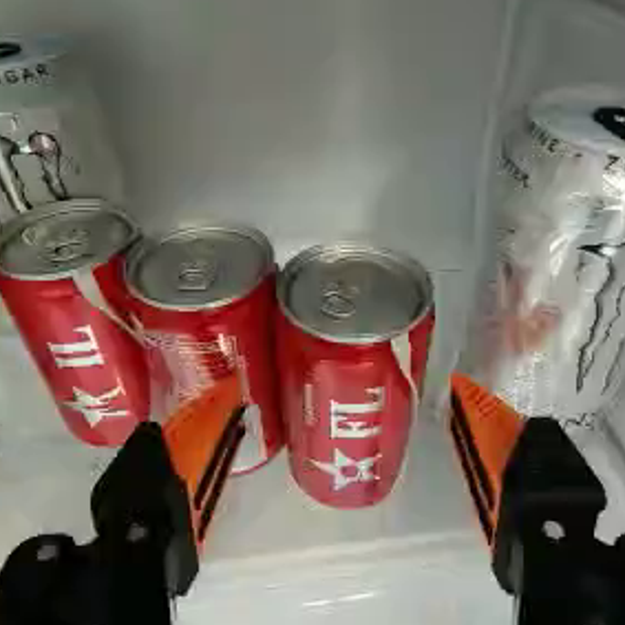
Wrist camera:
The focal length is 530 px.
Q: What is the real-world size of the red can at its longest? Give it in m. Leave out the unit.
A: 0.107
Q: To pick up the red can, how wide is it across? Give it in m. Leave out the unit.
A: 0.049
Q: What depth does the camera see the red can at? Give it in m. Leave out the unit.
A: 0.170
